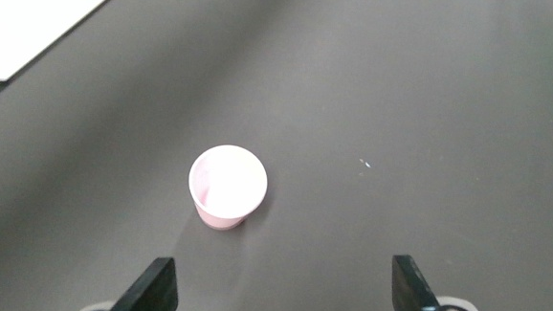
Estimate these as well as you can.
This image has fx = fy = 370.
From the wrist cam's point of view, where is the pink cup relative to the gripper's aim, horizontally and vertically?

Left by 0.095 m, up by 0.001 m.

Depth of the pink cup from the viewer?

About 0.415 m.

